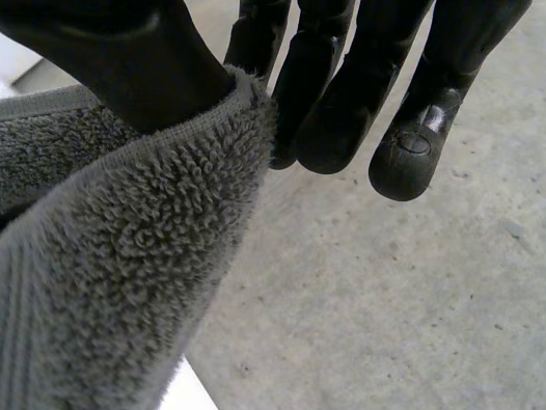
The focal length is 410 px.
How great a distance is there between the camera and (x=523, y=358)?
0.626m

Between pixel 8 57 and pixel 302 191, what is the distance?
0.669 metres

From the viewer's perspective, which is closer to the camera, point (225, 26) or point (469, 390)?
point (469, 390)

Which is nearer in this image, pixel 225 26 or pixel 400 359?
pixel 400 359

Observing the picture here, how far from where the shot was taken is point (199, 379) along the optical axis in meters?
0.707

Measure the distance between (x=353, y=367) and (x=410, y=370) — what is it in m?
0.089

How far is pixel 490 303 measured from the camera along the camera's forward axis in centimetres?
64.9

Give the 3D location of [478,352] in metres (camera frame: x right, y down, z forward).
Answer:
(0.321, 0.231, 0.639)

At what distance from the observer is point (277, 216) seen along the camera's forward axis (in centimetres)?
73.9

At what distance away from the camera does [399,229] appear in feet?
2.286

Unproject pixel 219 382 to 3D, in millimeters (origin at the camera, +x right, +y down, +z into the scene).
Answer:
(-91, 304, 701)

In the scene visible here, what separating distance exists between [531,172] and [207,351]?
62.8 cm

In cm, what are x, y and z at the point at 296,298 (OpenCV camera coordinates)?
(4.0, 16.0, 70.5)

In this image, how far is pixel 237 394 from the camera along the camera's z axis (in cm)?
69.2

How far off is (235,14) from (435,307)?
68.1 cm

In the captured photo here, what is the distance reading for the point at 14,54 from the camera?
83.5 centimetres

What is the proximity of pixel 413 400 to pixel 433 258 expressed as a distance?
0.737 feet

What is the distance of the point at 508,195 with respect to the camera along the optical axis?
0.676 m

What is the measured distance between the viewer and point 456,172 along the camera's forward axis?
69.8 centimetres

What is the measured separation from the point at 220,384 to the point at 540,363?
0.507 m

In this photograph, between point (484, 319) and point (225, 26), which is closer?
point (484, 319)
